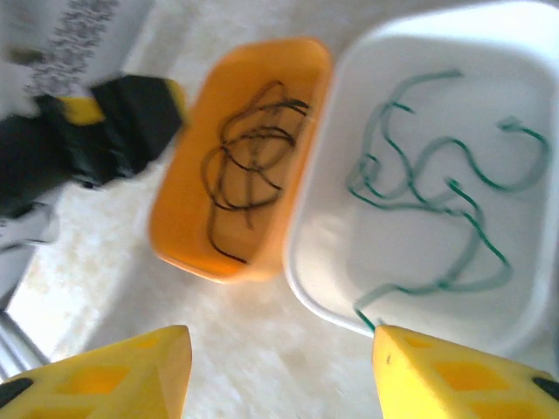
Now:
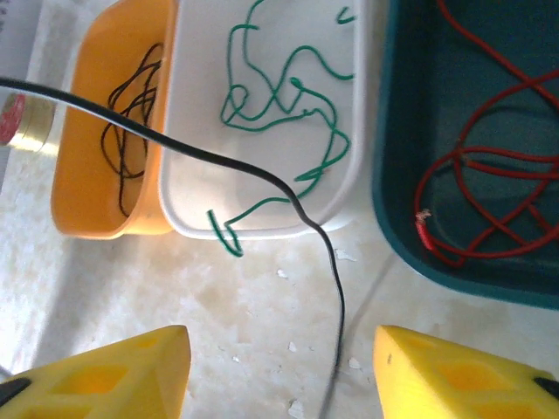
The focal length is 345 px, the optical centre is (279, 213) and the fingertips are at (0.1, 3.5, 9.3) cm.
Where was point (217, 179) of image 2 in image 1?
[330, 244]
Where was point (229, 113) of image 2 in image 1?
[354, 179]
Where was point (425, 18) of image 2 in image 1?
out of view
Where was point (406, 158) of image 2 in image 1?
out of view
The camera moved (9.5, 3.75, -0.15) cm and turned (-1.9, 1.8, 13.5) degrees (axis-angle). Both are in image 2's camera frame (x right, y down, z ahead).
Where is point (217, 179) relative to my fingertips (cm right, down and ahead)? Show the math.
In image 1: (330, 244)
Lens distortion: small
With the camera's turn undone = (330, 244) rotated by (1.9, -1.8, -13.5) degrees = (323, 221)
Disparity in x = 323 − 217 = 106 px
Pixels from centre = 323 − 279 = 44 px
Depth = (focal length × move right − pixels from centre × move ahead) / disparity = (345 × 9.5 − 44 × (-0.15)) / 106 = (3277.5 − (-6.6)) / 106 = 3284.1 / 106 = 31.0 cm
Right of the camera = (x − centre x) × depth / focal length = (217 − 279) × 31.0 / 345 = -5.6 cm
Down from the camera = (y − centre y) × depth / focal length = (179 − 213) × 31.0 / 345 = -3.1 cm
From the fingertips = (right, down, depth) − fingertips = (-5.6, -3.1, 31.0) − (0.1, 3.5, 9.3) = (-5.7, -6.6, 21.7) cm
Between the fingers? no
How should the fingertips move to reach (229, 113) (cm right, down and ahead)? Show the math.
In image 1: (354, 179)
Lens distortion: small
With the camera's turn undone = (354, 179) rotated by (1.9, -1.8, -13.5) degrees = (332, 152)
Disparity in x = 332 − 229 = 103 px
Pixels from centre = 332 − 279 = 53 px
Depth = (focal length × move right − pixels from centre × move ahead) / disparity = (345 × 9.5 − 53 × (-0.15)) / 103 = (3277.5 − (-7.95)) / 103 = 3285.45 / 103 = 31.9 cm
Right of the camera = (x − centre x) × depth / focal length = (229 − 279) × 31.9 / 345 = -4.6 cm
Down from the camera = (y − centre y) × depth / focal length = (113 − 213) × 31.9 / 345 = -9.2 cm
From the fingertips = (right, down, depth) − fingertips = (-4.6, -9.2, 31.9) − (0.1, 3.5, 9.3) = (-4.7, -12.7, 22.6) cm
Between the fingers? no
